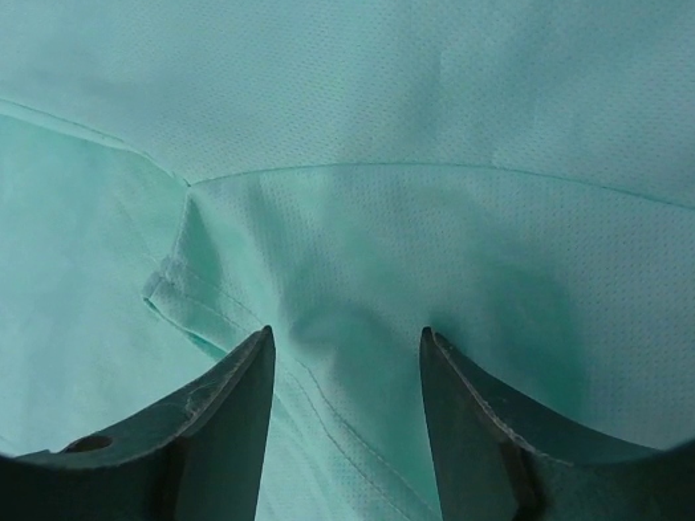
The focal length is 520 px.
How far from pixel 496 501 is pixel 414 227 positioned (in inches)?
3.40

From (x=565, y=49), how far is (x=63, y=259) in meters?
0.20

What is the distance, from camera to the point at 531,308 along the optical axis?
0.452 feet

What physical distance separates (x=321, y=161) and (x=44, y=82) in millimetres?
127

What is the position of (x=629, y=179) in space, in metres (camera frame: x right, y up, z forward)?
(0.068, 0.019, 0.124)

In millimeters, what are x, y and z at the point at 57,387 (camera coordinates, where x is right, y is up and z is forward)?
(-129, -57, 228)

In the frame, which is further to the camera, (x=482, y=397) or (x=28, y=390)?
(x=28, y=390)

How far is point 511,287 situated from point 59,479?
0.12 meters

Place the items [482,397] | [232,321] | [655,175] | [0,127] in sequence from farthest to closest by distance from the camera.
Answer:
1. [0,127]
2. [232,321]
3. [655,175]
4. [482,397]

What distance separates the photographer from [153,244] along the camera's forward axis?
19.3 centimetres

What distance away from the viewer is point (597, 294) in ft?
0.42

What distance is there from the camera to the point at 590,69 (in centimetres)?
12.6

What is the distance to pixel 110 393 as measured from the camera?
8.44 inches

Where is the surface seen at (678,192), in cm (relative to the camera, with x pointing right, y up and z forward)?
(7.7, 1.6, 12.0)

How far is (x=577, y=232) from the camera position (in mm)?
129

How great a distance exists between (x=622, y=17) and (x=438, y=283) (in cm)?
7.9

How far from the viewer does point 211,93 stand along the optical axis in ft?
0.57

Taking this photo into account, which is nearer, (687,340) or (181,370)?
(687,340)

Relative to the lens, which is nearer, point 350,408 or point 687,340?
point 687,340

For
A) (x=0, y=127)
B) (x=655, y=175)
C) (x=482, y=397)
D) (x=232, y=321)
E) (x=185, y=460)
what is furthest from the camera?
(x=0, y=127)

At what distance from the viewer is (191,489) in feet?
0.24

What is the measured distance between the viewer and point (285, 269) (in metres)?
0.17

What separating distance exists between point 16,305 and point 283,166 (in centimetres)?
15.4
